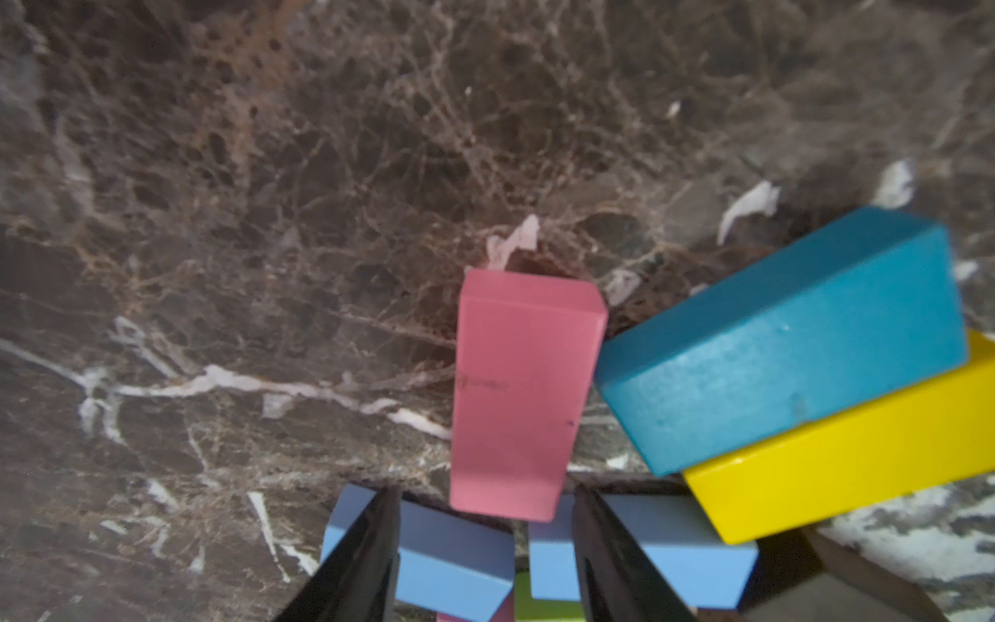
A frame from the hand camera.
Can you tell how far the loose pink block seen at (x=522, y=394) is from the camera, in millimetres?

76 mm

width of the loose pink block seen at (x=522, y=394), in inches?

1.1 in

